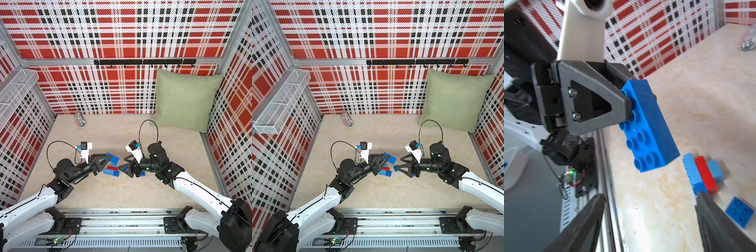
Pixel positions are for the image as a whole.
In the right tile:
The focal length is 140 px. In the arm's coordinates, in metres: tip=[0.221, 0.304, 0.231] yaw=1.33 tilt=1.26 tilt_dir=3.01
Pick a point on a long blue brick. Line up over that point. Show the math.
Long blue brick: pixel (648, 126)
Spot straight below the gripper: (692, 247)
Error right in the picture ≈ 0.010 m (measured parallel to the ground, though from here the point appears left of the landing spot)
Error up in the picture ≈ 0.038 m
Picture right, in the arm's axes = (cos(yaw), sin(yaw)) = (cos(1.33), sin(1.33)) = (0.238, 0.971)
Picture up, in the arm's axes = (-sin(yaw), cos(yaw)) = (-0.971, 0.238)
Move = error right × picture right + error up × picture up = 0.010 × (0.238, 0.971) + 0.038 × (-0.971, 0.238) = (-0.035, 0.019) m
Goal = tip + move = (0.221, 0.304) + (-0.035, 0.019) = (0.186, 0.323) m
Distance to move = √((-0.035)² + 0.019²) = 0.040 m
Lined up already (within 0.02 m)? 0.040 ≥ 0.02, so no
